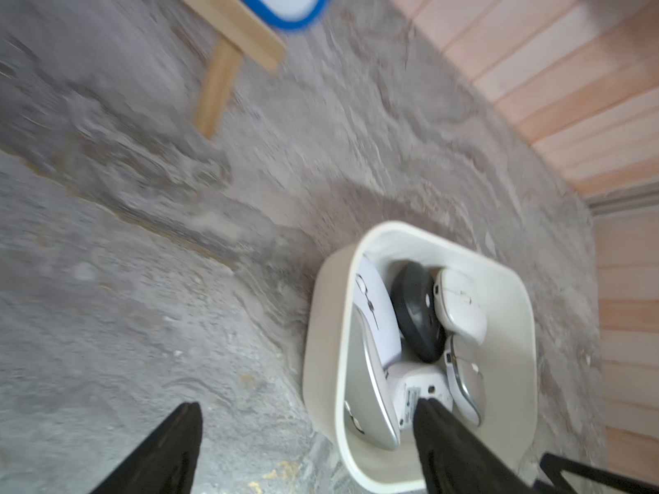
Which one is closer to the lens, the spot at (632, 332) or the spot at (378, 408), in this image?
the spot at (378, 408)

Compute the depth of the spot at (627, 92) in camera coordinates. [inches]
17.2 in

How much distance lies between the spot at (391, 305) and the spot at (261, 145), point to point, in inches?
6.7 in

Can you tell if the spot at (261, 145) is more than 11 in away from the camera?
no

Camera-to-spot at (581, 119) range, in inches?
19.1 in

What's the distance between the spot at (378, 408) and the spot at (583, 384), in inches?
21.2 in

